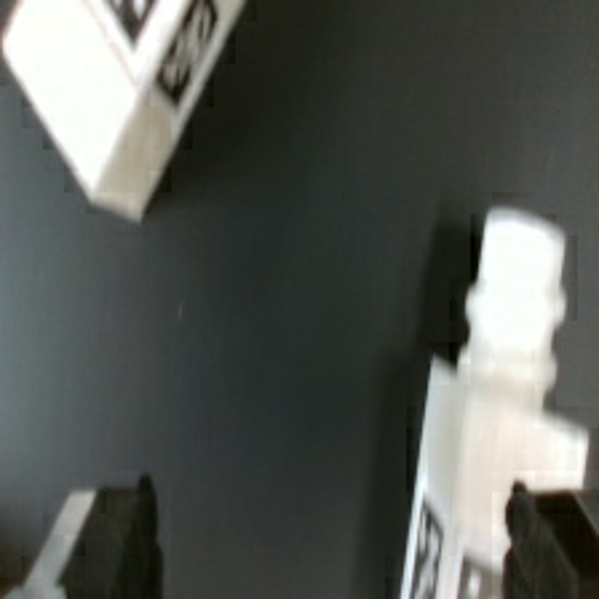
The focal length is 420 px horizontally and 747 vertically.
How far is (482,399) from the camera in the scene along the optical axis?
0.101m

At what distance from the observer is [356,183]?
0.431 feet

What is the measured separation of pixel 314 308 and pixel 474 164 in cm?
5.6

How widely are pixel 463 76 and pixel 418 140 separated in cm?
1.8

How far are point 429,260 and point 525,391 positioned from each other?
0.119 ft

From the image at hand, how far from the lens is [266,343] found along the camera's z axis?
0.132m

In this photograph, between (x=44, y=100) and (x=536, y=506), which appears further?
(x=44, y=100)

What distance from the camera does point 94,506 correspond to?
75mm

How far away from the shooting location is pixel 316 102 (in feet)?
0.430

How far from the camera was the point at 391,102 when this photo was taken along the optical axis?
131 millimetres

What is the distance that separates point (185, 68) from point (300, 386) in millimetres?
62

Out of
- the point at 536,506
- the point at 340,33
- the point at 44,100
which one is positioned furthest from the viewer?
the point at 340,33

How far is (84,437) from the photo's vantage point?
0.433ft

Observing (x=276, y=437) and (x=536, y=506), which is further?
(x=276, y=437)

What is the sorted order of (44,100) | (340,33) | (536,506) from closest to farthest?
1. (536,506)
2. (44,100)
3. (340,33)

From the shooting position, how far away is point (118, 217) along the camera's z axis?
132mm

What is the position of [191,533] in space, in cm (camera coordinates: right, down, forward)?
(-3.5, 4.2, 13.2)

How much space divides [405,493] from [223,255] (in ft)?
0.231

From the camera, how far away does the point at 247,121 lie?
0.131m

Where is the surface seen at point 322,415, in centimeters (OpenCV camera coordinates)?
(0.6, 2.1, 13.2)

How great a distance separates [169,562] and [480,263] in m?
0.110

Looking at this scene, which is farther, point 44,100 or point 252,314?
point 252,314

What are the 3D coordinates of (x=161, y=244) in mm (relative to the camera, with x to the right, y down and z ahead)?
(-44, -9, 132)
